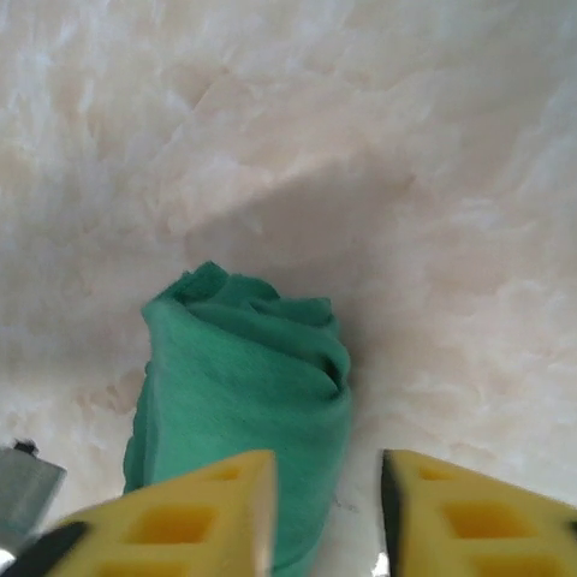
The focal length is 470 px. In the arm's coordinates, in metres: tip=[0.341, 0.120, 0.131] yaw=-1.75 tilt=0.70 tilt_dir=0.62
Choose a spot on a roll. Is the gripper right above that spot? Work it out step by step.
Roll: pixel (244, 385)
Spot straight below the gripper: (478, 382)
Error right in the image ≈ -0.056 m
Error up in the image ≈ 0.006 m
Image right, in the arm's axes = (cos(yaw), sin(yaw)) = (cos(-1.75), sin(-1.75)) = (-0.178, -0.984)
Image up, in the arm's axes = (-sin(yaw), cos(yaw)) = (0.984, -0.178)
Move = error right × image right + error up × image up = -0.056 × (-0.178, -0.984) + 0.006 × (0.984, -0.178) = (0.016, 0.054) m
Target = tip + move = (0.341, 0.120) + (0.016, 0.054) = (0.357, 0.174) m
Distance to move = √(0.016² + 0.054²) = 0.056 m
Lined up (within 0.02 m)? 0.056 ≥ 0.02, so no
